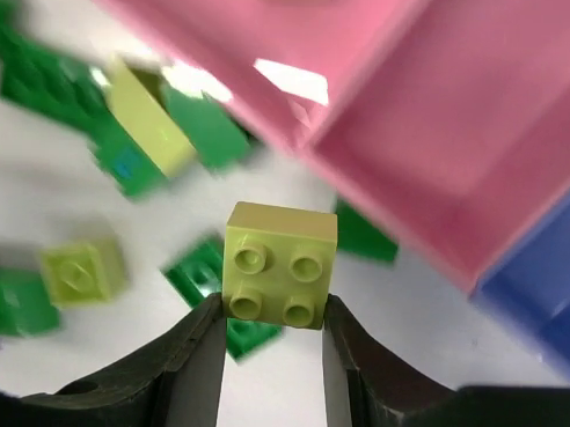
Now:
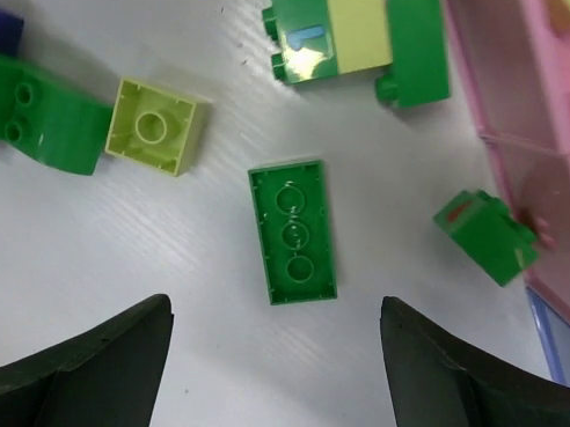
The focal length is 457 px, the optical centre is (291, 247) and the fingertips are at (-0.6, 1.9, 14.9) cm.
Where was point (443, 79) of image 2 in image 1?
[234, 134]
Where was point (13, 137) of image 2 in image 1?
out of view
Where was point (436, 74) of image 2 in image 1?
[229, 132]
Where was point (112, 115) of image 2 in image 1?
[44, 281]
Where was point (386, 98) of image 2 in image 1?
[208, 169]
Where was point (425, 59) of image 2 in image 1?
[218, 127]
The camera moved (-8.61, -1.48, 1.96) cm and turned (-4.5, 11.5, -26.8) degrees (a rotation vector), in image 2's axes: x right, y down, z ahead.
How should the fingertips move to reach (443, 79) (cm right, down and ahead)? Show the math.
In image 1: (234, 134)
Lens distortion: small
Without the rotation = (234, 134) rotated by (4.5, -11.5, 26.8) degrees = (208, 55)
Disparity in x = 208 - 443 = -235 px
Pixels from centre = 208 - 291 = -83 px
Depth = (focal length × move right - pixels from centre × move ahead) / disparity = (457 × (-8.61) - (-83) × 1.96) / (-235) = (-3934.77 - (-162.68)) / (-235) = -3772.09 / (-235) = 16.1 cm
Right of the camera = (x - centre x) × depth / focal length = (443 - 291) × 16.1 / 457 = 5.4 cm
Down from the camera = (y - centre y) × depth / focal length = (79 - 247) × 16.1 / 457 = -5.9 cm
Offset = (right, down, depth) - fingertips = (5.4, -5.9, 16.1) - (-0.6, 1.9, 14.9) = (6.0, -7.8, 1.2) cm
Between the fingers? no
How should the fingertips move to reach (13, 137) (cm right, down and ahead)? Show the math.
In image 1: out of view, so can't triangulate
Depth ≈ 18.2 cm
Right of the camera ≈ -11.3 cm
Down from the camera ≈ -4.5 cm
Offset = (right, down, depth) - fingertips = (-11.3, -4.5, 18.2) - (-0.6, 1.9, 14.9) = (-10.7, -6.4, 3.3) cm
Between the fingers? no
